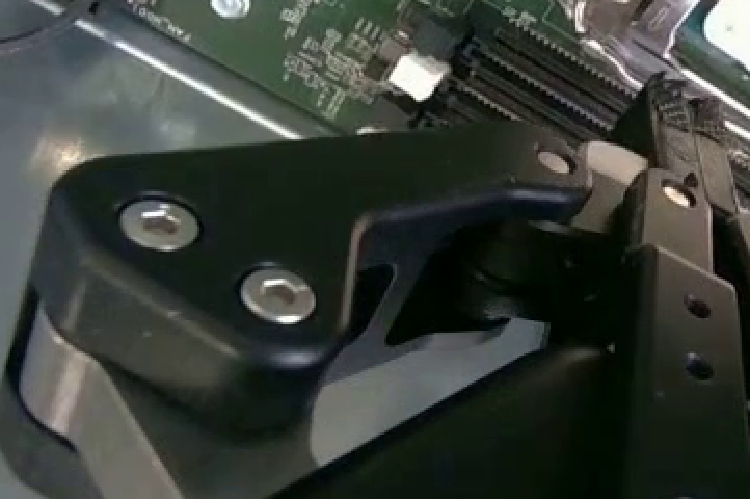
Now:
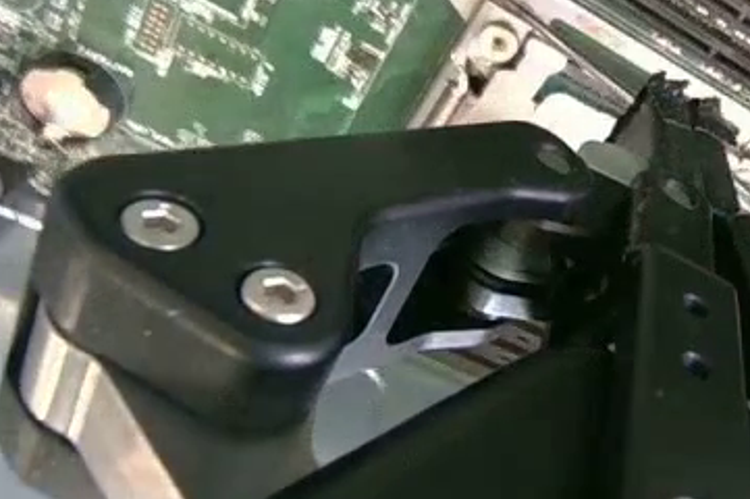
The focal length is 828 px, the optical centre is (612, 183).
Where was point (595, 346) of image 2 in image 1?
on the gripper
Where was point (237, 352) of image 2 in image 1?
on the gripper
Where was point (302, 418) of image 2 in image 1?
on the gripper
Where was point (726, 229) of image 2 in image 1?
on the gripper
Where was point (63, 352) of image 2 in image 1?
on the gripper
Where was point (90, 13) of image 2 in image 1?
out of view
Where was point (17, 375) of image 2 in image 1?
on the gripper
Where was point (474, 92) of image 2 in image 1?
out of view
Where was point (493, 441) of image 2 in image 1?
on the gripper
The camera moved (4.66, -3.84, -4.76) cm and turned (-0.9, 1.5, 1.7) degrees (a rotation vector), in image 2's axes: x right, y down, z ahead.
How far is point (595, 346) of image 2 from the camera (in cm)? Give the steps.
In image 1: it moves with the camera, so can't triangulate
Depth by eye: about 9.1 cm
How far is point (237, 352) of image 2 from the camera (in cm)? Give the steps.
In image 1: it moves with the camera, so can't triangulate
Depth by eye: about 6.5 cm
